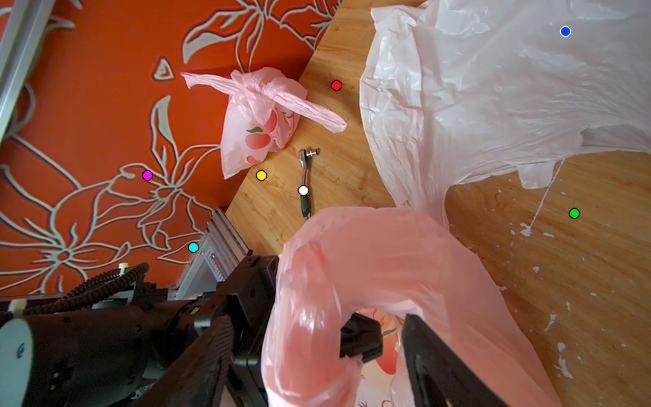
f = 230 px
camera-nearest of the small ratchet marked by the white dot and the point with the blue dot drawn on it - The point with the blue dot drawn on it.
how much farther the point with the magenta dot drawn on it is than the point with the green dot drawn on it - 10 in.
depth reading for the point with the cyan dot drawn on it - 28 in.
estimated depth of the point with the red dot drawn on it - 21 in.
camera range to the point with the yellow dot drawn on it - 24 in.
